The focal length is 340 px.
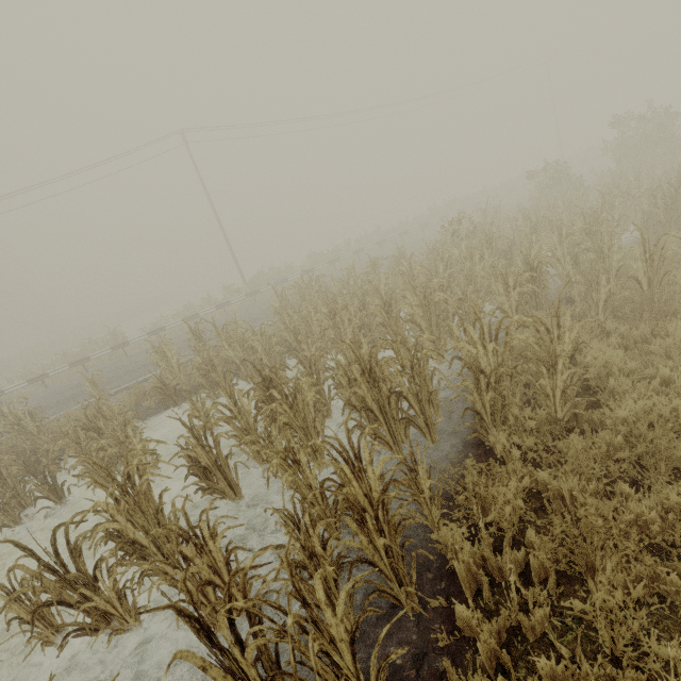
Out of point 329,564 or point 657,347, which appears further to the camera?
point 657,347

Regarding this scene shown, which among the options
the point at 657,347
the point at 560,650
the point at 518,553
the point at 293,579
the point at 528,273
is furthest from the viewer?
the point at 528,273

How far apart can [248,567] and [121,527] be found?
2.67 metres

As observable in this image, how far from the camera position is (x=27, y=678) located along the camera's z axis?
4070mm

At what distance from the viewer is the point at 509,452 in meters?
4.20

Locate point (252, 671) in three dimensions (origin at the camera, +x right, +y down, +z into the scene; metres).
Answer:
(-0.53, 2.01, 2.07)

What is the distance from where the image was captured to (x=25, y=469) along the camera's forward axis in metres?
6.72

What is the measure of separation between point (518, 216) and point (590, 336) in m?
8.23

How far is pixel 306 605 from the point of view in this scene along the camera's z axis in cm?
208

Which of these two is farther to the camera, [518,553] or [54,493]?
[54,493]

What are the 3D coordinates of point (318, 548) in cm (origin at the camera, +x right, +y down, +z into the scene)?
(-17, 158, 258)

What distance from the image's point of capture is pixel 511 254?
374 inches

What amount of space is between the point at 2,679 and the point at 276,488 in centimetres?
383

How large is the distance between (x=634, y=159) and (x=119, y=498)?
920 inches

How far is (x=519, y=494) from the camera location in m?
3.24

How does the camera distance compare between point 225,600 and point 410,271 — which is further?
point 410,271

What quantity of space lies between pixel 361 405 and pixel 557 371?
2.49 meters

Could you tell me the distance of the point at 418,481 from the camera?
340 centimetres

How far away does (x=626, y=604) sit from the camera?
2559 millimetres

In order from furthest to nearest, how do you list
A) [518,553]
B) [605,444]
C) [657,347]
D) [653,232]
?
[653,232] > [657,347] > [605,444] > [518,553]

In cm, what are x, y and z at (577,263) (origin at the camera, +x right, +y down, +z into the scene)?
(493, -161, 709)

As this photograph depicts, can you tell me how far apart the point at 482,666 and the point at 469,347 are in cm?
310

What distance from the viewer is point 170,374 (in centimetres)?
1079
